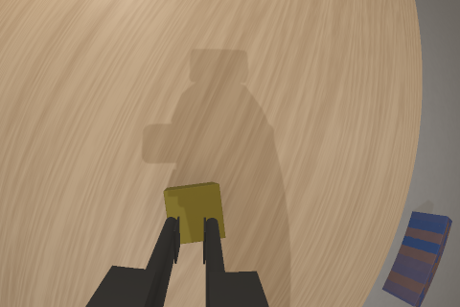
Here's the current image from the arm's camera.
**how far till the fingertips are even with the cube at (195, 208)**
0.055 meters.

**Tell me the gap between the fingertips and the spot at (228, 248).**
0.125 meters.

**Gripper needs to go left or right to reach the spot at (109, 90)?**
Left.

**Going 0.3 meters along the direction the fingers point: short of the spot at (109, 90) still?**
No.

